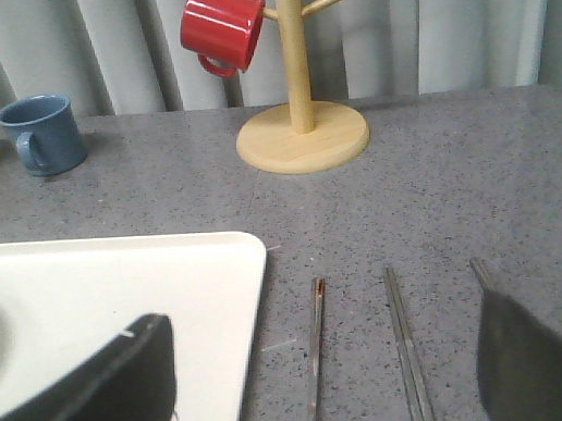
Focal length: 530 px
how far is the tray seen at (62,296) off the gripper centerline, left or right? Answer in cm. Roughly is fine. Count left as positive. 21
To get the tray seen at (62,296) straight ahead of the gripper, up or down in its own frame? down
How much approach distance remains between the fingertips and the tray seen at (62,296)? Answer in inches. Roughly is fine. 11
